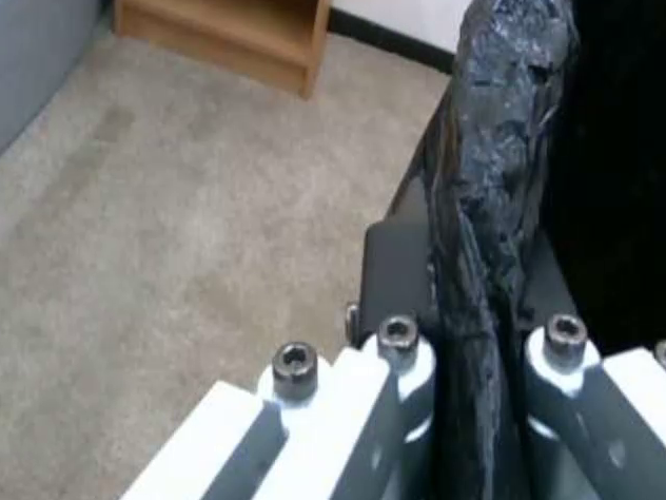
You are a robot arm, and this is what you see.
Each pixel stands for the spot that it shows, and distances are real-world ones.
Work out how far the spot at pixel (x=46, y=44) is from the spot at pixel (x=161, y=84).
Approx. 19.3 cm
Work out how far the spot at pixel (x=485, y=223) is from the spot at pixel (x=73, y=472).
Approx. 56.1 cm
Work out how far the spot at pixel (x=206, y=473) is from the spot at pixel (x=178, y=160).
Approx. 84.5 cm
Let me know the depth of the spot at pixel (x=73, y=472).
Approx. 54.9 cm
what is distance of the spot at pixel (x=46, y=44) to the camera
Approx. 85.9 cm
